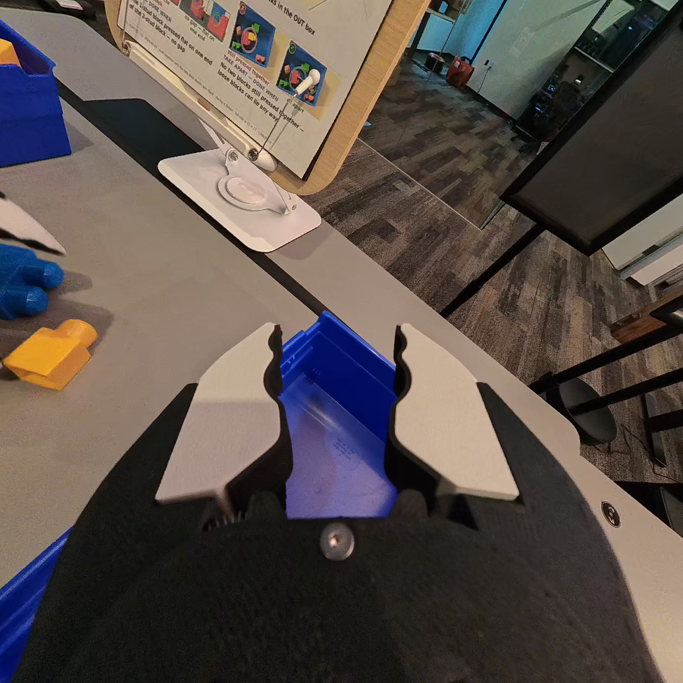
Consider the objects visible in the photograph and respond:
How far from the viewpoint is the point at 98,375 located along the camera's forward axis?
269 mm

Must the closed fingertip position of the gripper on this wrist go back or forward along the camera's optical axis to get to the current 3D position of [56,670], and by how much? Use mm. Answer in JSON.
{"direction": "back", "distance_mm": 105}

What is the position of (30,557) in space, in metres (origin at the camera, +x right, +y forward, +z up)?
(-0.215, 0.198, -0.149)

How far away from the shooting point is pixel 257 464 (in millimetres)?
67

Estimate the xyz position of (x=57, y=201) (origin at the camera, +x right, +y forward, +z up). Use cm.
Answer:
(-34.2, 34.5, 16.9)

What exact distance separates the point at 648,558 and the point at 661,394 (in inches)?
97.25

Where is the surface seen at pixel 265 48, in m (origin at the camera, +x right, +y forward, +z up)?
(-0.073, 0.275, 0.281)

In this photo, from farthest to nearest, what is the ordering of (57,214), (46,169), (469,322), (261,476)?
(469,322), (46,169), (57,214), (261,476)

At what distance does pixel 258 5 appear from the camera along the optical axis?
26.4 centimetres

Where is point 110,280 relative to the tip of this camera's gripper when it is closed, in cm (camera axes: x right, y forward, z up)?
(-25.5, 17.3, 6.1)

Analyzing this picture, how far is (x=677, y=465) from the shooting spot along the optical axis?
168.3 centimetres

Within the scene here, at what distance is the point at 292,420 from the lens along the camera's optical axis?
30.9cm

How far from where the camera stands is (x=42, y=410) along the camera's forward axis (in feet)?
0.791

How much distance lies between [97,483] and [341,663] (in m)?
0.283

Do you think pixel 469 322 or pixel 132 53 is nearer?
pixel 132 53

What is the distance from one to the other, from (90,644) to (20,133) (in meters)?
0.526

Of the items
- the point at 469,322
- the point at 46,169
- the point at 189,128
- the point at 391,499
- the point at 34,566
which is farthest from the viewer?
the point at 469,322

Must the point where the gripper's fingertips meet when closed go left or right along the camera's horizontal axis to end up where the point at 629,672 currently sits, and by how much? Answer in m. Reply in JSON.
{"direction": "right", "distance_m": 0.042}

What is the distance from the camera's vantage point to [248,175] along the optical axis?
0.491m

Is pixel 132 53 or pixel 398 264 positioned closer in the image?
pixel 132 53

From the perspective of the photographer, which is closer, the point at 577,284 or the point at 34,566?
the point at 34,566

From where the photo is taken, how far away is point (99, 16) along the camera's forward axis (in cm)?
206.4

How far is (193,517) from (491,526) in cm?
5.9

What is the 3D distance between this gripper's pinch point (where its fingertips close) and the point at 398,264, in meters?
1.717

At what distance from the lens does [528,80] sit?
15.844 feet

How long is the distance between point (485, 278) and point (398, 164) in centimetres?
227.0

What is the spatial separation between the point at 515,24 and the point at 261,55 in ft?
23.207
